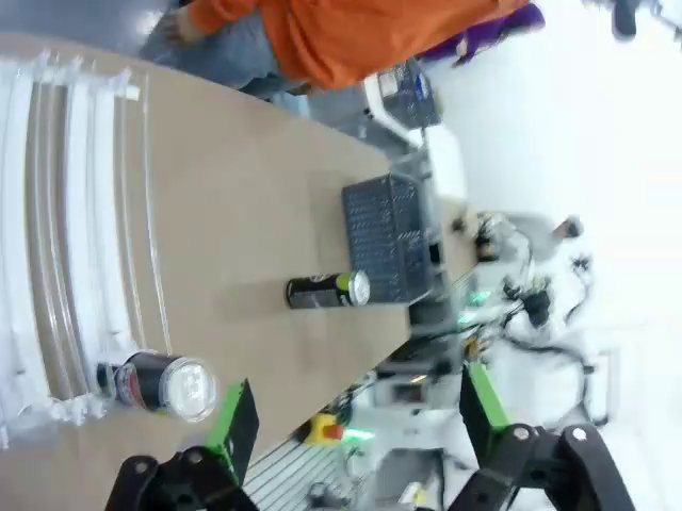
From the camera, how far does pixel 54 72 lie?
300 mm

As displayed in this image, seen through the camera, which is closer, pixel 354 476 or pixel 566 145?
pixel 354 476

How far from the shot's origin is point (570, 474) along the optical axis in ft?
0.281

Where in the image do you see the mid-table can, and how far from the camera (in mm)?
(327, 291), 628 mm

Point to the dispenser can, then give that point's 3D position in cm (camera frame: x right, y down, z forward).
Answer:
(158,384), at (-15.4, 8.8, 27.8)

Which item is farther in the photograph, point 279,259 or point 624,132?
point 624,132

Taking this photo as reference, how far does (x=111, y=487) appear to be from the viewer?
324mm

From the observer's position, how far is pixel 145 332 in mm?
411

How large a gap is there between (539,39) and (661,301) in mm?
3110

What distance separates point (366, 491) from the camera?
44.80 inches

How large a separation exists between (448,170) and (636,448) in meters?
3.388

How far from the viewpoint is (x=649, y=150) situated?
2.969 m

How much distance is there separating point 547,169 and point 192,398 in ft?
13.586

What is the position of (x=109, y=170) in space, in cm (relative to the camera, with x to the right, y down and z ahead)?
(-27.8, -12.2, 37.6)

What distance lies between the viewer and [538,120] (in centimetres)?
352.6

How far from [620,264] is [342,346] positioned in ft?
12.353

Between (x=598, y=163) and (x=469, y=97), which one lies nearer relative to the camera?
(x=598, y=163)

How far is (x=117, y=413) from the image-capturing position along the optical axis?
357 millimetres

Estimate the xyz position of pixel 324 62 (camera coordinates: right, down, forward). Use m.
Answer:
(-0.046, -0.401, 0.647)
